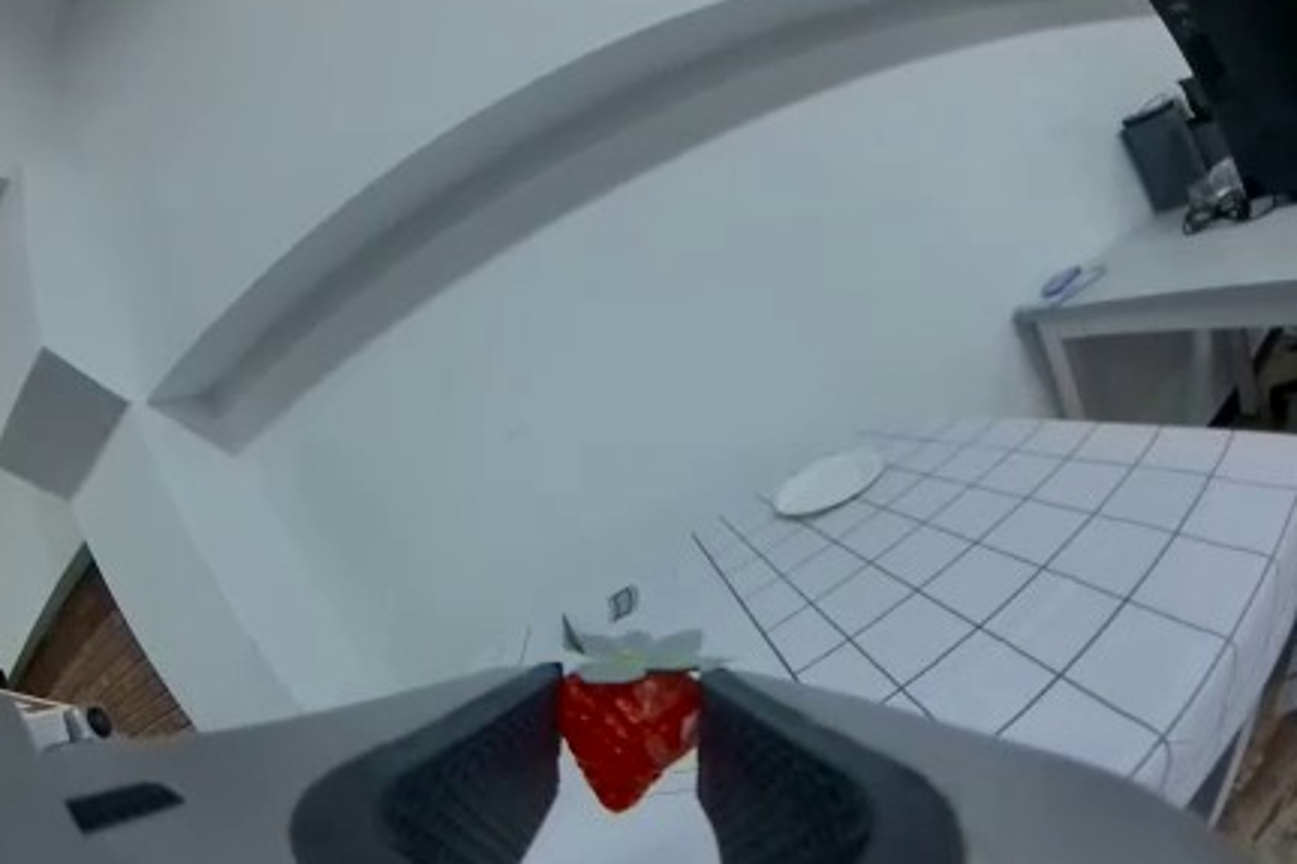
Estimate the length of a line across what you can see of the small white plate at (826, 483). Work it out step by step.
Actual size ≈ 16.3 cm
Opposite edges: (773, 511), (884, 456)
Apparent size = √((884 - 773)² + (511 - 456)²) = 124 px
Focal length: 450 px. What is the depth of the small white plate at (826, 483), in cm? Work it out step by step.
Distance from the camera = focal length × actual size / apparent size = 450 × 16.3 / 124 = 59.2 cm
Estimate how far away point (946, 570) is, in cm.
30.4
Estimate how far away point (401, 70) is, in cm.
54.7
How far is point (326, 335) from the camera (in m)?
0.750
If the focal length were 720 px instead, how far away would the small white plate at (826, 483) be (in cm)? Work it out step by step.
Distance from the camera = focal length × actual size / apparent size = 720 × 16.3 / 124 = 94.6 cm
